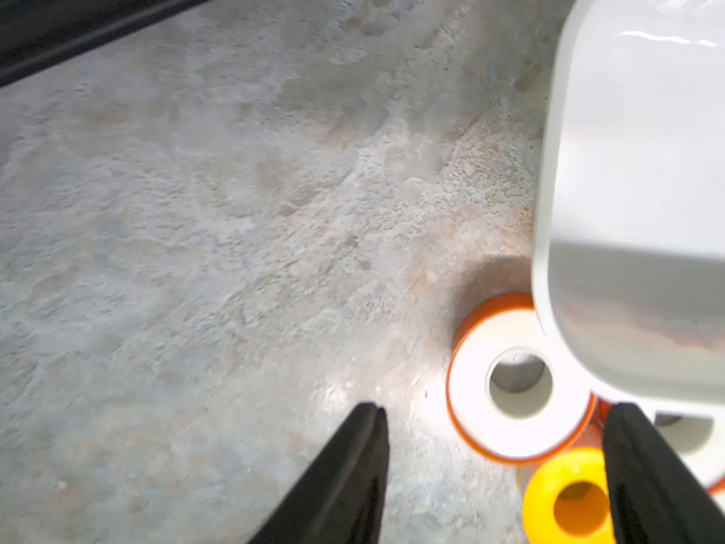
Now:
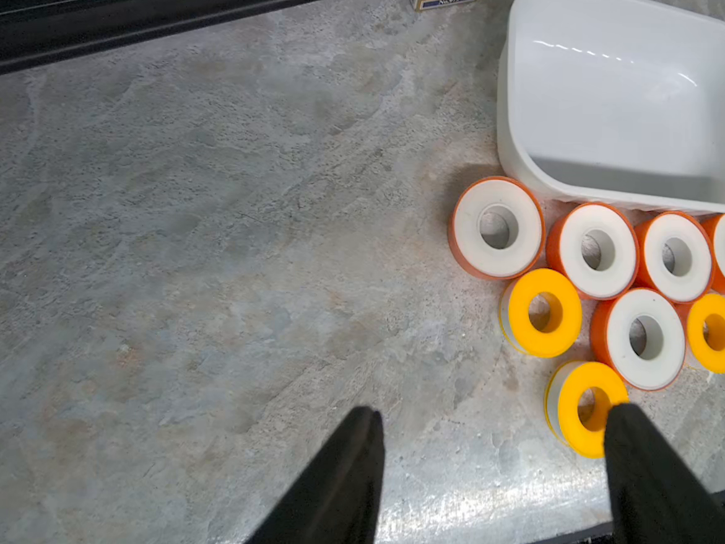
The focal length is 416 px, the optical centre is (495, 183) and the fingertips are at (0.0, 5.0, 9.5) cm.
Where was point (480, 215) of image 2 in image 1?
[495, 360]
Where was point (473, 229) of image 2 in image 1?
[480, 389]
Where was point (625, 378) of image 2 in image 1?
out of view
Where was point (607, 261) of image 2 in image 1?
[697, 438]
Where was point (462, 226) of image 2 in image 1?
[463, 387]
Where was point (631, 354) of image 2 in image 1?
out of view
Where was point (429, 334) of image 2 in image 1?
[418, 491]
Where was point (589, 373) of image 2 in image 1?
out of view
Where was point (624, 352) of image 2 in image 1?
out of view
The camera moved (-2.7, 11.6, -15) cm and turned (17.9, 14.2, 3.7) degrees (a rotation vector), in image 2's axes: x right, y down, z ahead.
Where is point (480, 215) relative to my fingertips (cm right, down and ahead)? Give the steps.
Same point in image 1: (495, 360)
Lens distortion: small
Corrected for the turn = (495, 360) rotated by (-17.9, -14.2, -3.7) degrees = (397, 557)
Parallax in y = 557 - 215 = 342 px
Pixels from centre = 557 - 183 = 374 px
Depth = (focal length · move down - pixels from centre · move ahead) / parallax = (416 · 11.6 - 374 · (-15)) / 342 = (4825.6 - (-5610)) / 342 = 10435.6 / 342 = 30.5 cm
Right of the camera = (x - centre x) · depth / focal length = (480 - 495) · 30.5 / 416 = -1.1 cm
Down from the camera = (y - centre y) · depth / focal length = (215 - 183) · 30.5 / 416 = 2.3 cm
Offset = (right, down, depth) - fingertips = (-1.1, 2.3, 30.5) - (0.0, 5.0, 9.5) = (-1.1, -2.7, 21.0) cm
Between the fingers? no
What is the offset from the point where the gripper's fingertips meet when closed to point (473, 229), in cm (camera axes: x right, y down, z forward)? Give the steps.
Same point in image 1: (480, 389)
Lens distortion: small
Corrected for the turn = (480, 389) rotated by (-17.9, -14.2, -3.7) degrees = (378, 608)
Parallax in y = 608 - 229 = 379 px
Pixels from centre = 608 - 183 = 425 px
Depth = (focal length · move down - pixels from centre · move ahead) / parallax = (416 · 11.6 - 425 · (-15)) / 379 = (4825.6 - (-6375)) / 379 = 11200.6 / 379 = 29.6 cm
Right of the camera ≈ -1.6 cm
Down from the camera ≈ 3.1 cm
Offset = (right, down, depth) - fingertips = (-1.6, 3.1, 29.6) - (0.0, 5.0, 9.5) = (-1.6, -1.9, 20.1) cm
Between the fingers? no
